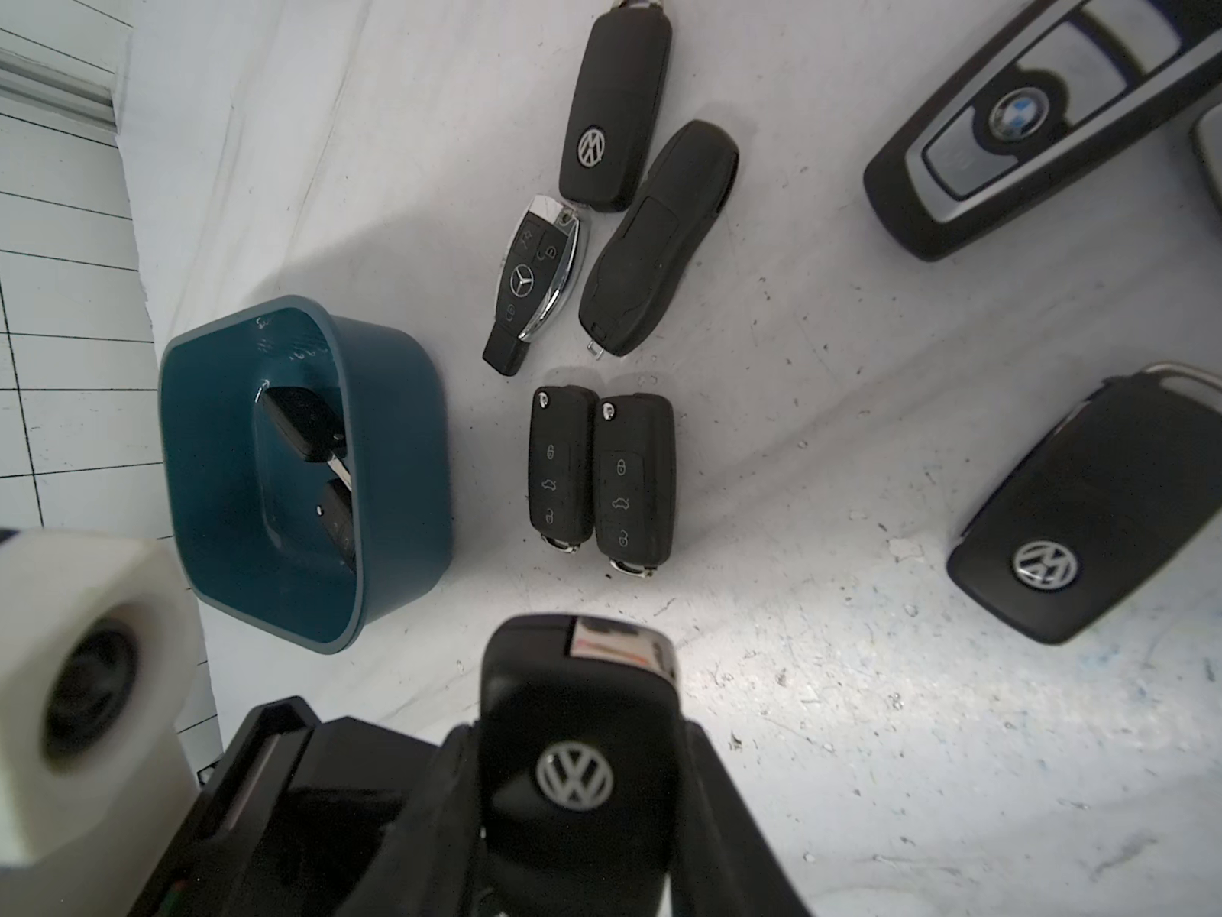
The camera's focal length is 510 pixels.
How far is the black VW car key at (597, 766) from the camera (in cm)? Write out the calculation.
Real size ≈ 3.2 cm
Edge pixels: (480, 766), (677, 766)
Apparent size = 677 − 480 = 197 px
Depth = focal length × real size / apparent size = 510 × 3.2 / 197 = 8.3 cm
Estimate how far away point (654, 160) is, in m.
0.182
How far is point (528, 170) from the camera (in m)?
0.238
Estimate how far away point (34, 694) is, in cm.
6.6
